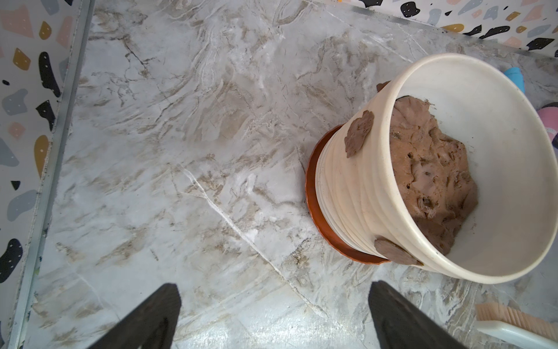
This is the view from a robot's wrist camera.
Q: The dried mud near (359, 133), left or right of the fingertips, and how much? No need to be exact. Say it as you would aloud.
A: Right: three inches.
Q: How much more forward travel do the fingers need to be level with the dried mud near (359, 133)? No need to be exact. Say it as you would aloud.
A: Five inches.
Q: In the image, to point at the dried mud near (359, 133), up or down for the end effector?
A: Up.
